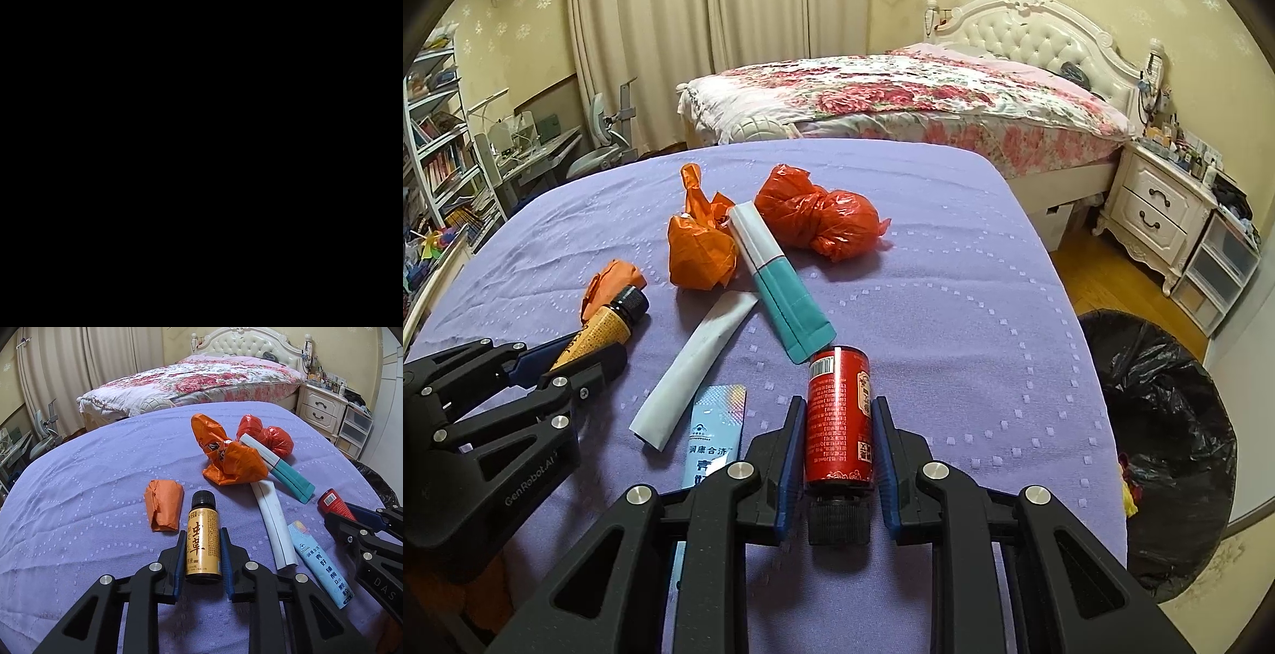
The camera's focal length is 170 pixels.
| the orange bag at (228, 459) minus the light blue sachet at (319, 564) depth | 4.5 cm |
| estimated 3D distance, point (100, 613) to point (92, 419) | 184.3 cm |
| depth to point (204, 578) | 8.6 cm |
| nearer the camera, point (195, 595) or the white tube at (274, 523) | point (195, 595) |
| the red bag at (268, 437) camera depth | 17.8 cm |
